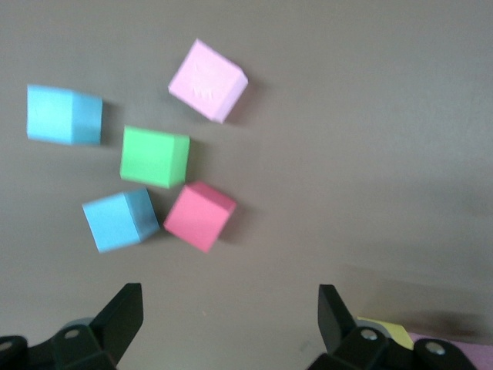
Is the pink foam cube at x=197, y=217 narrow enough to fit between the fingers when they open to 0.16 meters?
yes

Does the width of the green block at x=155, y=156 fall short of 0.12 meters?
yes

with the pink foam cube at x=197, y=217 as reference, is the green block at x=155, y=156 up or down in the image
up

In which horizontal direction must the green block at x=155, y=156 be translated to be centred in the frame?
right

